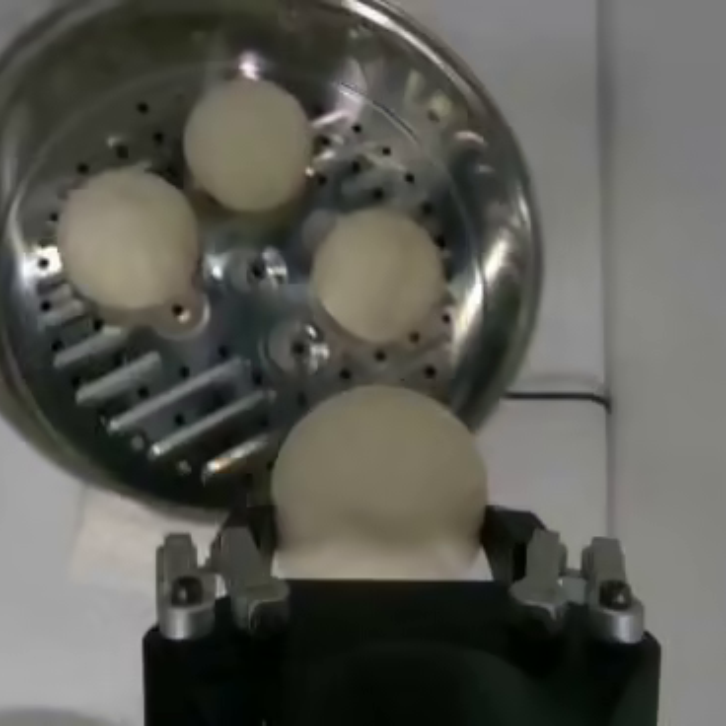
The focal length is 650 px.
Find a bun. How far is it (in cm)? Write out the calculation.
Location: (379, 484)
Edges: (271, 483), (488, 483)
Size in the image = 488 - 271 = 217 px
Real size ≈ 7.6 cm
Depth = focal length * real size / size in the image = 650 * 7.6 / 217 = 22.8 cm
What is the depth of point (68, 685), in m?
0.44
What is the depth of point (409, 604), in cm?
15.7
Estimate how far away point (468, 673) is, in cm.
13.2
